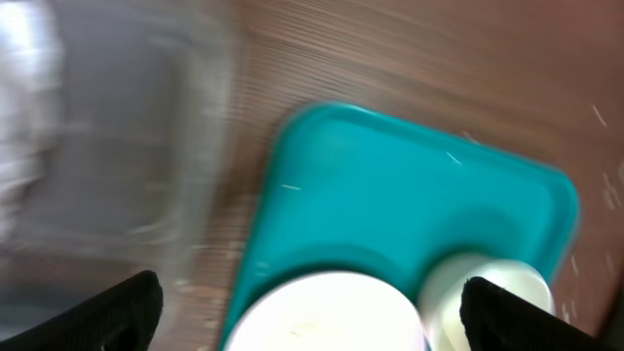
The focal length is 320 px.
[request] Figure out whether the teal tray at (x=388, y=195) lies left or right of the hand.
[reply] Right.
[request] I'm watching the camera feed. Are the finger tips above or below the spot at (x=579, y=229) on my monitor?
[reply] Below.
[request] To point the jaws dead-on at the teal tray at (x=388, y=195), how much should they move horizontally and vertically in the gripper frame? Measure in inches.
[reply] 2.7 inches to the right and 2.7 inches down.
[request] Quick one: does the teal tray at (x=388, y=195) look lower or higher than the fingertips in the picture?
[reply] Higher.
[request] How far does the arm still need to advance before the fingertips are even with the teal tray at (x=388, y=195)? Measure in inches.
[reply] 6.9 inches.
